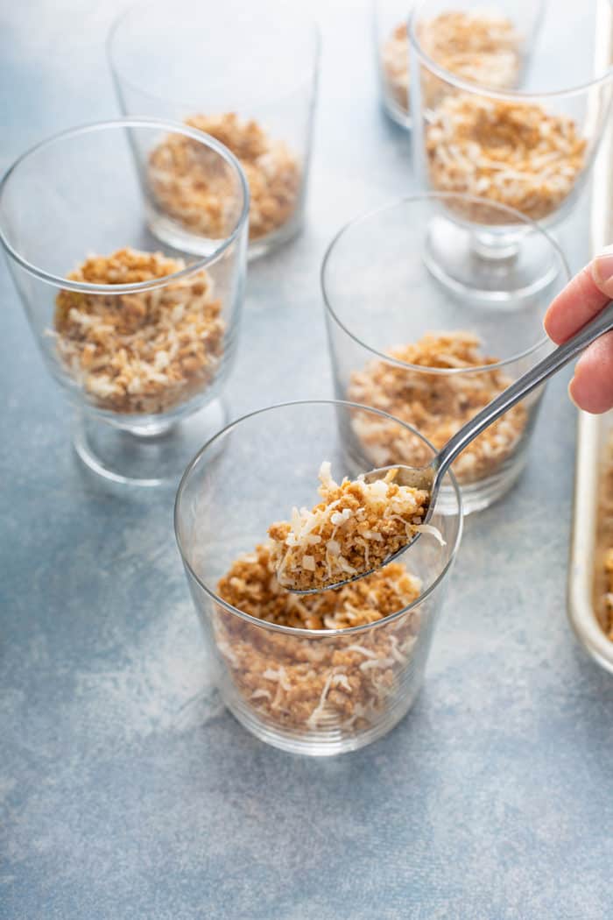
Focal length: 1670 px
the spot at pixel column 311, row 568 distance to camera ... 50.4 centimeters
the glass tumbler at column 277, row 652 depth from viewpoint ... 49.6 centimeters
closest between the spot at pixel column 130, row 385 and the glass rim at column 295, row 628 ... the glass rim at column 295, row 628
